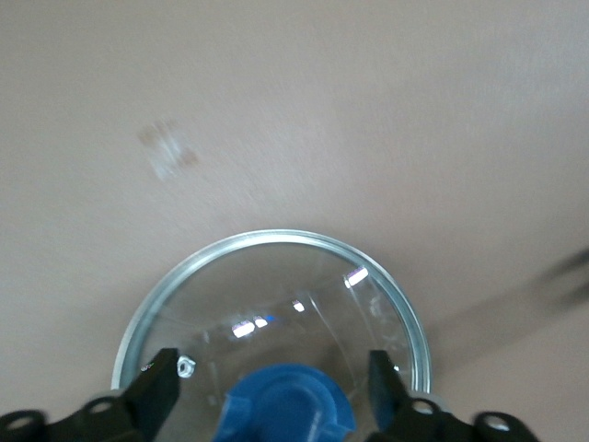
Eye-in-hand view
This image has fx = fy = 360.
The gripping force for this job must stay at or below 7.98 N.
From the wrist camera's point of view, how high or low is the lid at pixel x=275, y=319 relative to the gripper's aim?
7 mm up.
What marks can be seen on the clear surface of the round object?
It has bright glare spots and some thin, light streaks.
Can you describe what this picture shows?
A round, see-through object like a glass lid lies on a plain surface, with parts of a gripper at the bottom of the view.
Tell me whether the jaws would still fall short of the lid at pixel x=275, y=319 once pushed 15 mm along their axis. Write 1 for yes and 0 for no.
1
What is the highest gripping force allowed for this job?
7.98 N
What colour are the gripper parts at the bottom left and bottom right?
Black
